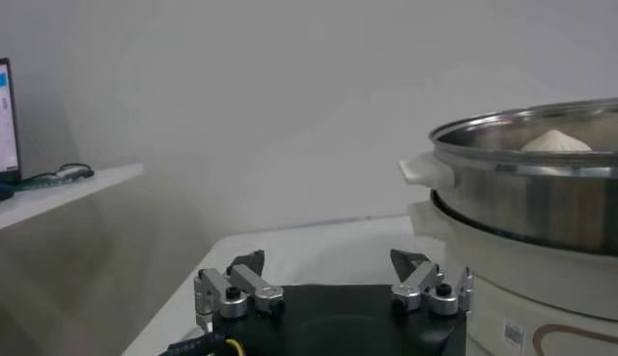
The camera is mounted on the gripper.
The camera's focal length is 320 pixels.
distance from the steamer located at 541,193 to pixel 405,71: 46.2 centimeters
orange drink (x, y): not in this picture
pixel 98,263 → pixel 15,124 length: 38.2 centimeters
